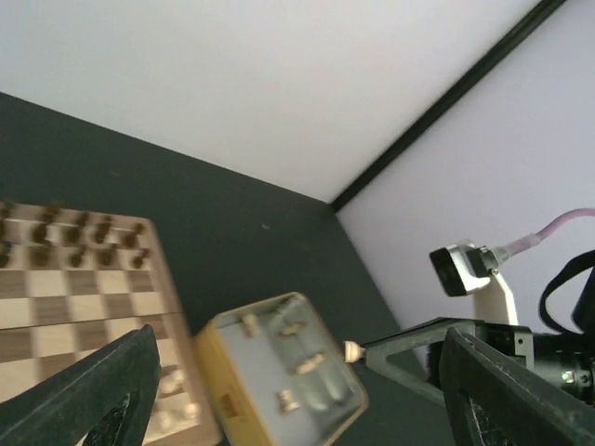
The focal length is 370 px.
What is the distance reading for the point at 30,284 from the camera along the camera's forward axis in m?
0.329

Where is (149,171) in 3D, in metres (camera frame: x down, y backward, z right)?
(-0.088, -0.585, -0.241)

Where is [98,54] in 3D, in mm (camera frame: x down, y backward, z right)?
(-250, -524, -292)

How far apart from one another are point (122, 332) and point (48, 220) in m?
0.129

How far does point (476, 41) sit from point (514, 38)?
0.088 meters

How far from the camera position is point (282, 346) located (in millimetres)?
526

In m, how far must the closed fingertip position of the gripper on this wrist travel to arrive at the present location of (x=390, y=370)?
0.188

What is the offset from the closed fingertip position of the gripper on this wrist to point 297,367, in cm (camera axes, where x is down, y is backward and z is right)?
(16.9, -42.2, -0.2)

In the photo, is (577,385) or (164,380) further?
(164,380)

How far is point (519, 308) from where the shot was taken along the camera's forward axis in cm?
70.9

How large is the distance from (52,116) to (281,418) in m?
0.525

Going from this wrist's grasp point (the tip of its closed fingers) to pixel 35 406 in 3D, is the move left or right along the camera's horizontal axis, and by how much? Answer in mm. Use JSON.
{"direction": "left", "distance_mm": 41}

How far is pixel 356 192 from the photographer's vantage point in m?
1.007

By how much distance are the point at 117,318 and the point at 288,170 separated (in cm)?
58.6

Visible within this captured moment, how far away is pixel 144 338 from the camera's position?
0.087 metres

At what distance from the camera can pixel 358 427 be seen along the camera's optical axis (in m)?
0.523

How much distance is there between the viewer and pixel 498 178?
2.546 ft

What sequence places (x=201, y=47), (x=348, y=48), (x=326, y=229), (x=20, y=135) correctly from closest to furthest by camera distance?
(x=20, y=135), (x=201, y=47), (x=348, y=48), (x=326, y=229)

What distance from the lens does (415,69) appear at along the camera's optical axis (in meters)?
0.776

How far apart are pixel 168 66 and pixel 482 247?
0.534m

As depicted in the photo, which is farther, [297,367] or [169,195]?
[169,195]

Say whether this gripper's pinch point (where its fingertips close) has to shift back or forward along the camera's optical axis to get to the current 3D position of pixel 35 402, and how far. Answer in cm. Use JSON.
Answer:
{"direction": "back", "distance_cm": 3.9}

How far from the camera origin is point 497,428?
7.3 centimetres

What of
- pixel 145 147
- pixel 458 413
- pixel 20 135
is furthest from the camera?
pixel 145 147

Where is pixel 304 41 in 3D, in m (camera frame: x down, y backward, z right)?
(-0.322, -0.630, 0.011)

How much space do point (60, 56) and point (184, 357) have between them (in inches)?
17.82

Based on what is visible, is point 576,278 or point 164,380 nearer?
point 164,380
